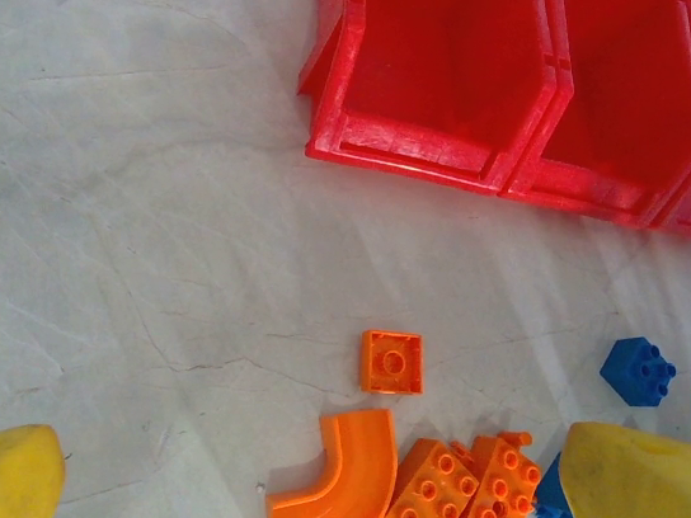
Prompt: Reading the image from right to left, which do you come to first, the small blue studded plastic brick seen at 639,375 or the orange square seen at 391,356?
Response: the small blue studded plastic brick

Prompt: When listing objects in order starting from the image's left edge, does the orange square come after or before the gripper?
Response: after

